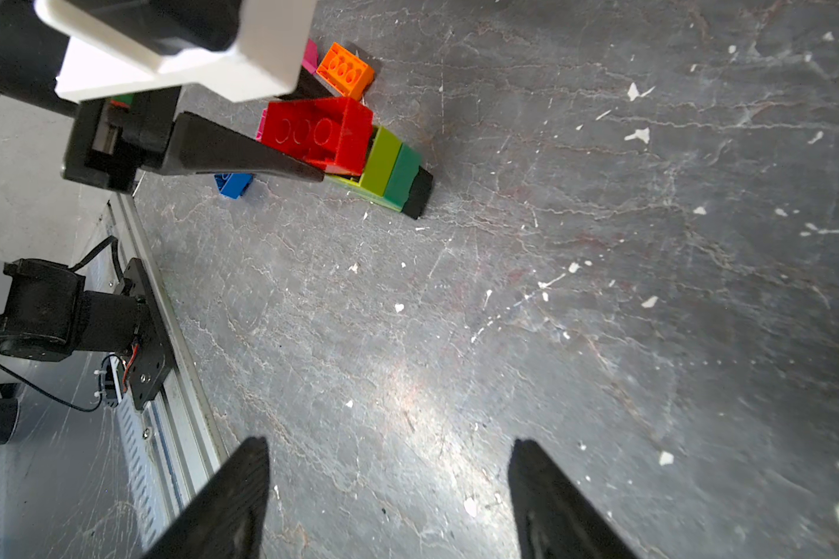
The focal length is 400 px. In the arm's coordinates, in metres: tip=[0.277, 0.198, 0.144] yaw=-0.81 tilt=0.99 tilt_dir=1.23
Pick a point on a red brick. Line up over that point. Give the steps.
Red brick: pixel (321, 132)
Going straight down, the gripper lands at: (552, 427)
Gap right in the picture ≈ -0.066 m
Gap up in the picture ≈ 0.126 m
Picture right, in the arm's axes = (cos(yaw), sin(yaw)) = (cos(-0.81), sin(-0.81)) = (0.689, -0.724)
Picture up, in the arm's axes = (-sin(yaw), cos(yaw)) = (0.724, 0.689)
Move = gap right · picture right + gap up · picture up = -0.066 · (0.689, -0.724) + 0.126 · (0.724, 0.689) = (0.046, 0.135) m
New position = tip + move = (0.277, 0.198) + (0.046, 0.135) = (0.323, 0.333) m
Length of the move = √(0.046² + 0.135²) = 0.143 m
Already lined up (within 0.02 m)? 0.143 ≥ 0.02, so no
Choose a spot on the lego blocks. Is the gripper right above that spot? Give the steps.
Lego blocks: pixel (398, 171)
Going straight down, the gripper lands at: (552, 427)
Gap right in the picture ≈ -0.057 m
Gap up in the picture ≈ 0.127 m
Picture right, in the arm's axes = (cos(yaw), sin(yaw)) = (cos(-0.81), sin(-0.81)) = (0.689, -0.724)
Picture up, in the arm's axes = (-sin(yaw), cos(yaw)) = (0.724, 0.689)
Move = gap right · picture right + gap up · picture up = -0.057 · (0.689, -0.724) + 0.127 · (0.724, 0.689) = (0.053, 0.129) m
New position = tip + move = (0.277, 0.198) + (0.053, 0.129) = (0.330, 0.327) m
Length of the move = √(0.053² + 0.129²) = 0.139 m
Lined up (within 0.02 m)? 0.139 ≥ 0.02, so no
